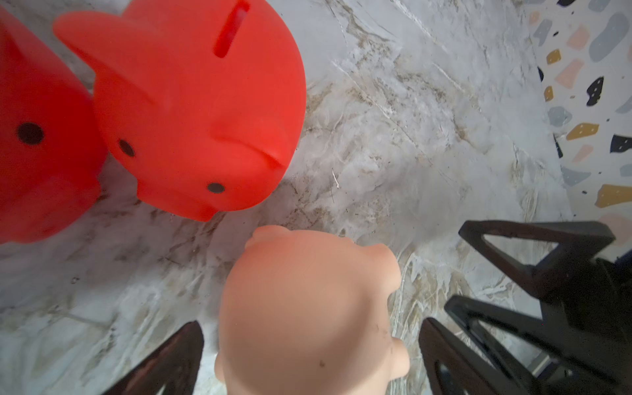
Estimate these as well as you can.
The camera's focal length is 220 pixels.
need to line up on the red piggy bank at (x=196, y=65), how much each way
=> 4.5 centimeters to the left / 9.5 centimeters up
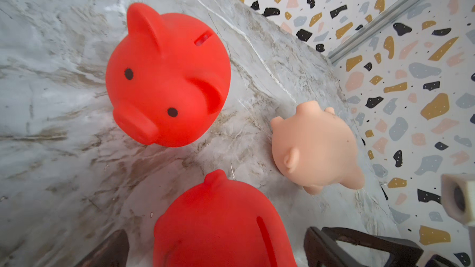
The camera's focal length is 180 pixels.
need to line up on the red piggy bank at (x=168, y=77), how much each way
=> 3.3 centimeters to the left / 6.6 centimeters up
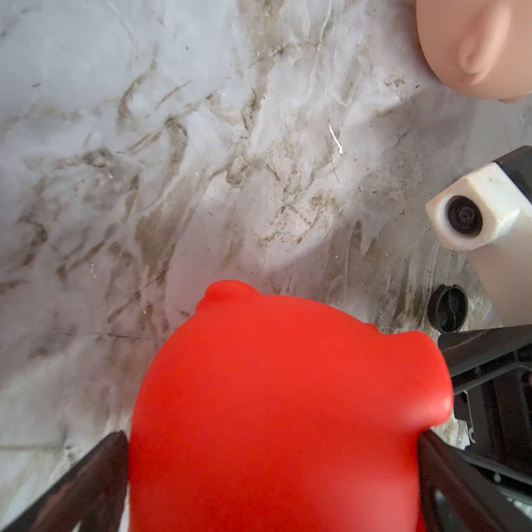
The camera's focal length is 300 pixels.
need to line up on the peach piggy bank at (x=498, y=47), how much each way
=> 10.5 centimeters to the right / 11.4 centimeters up
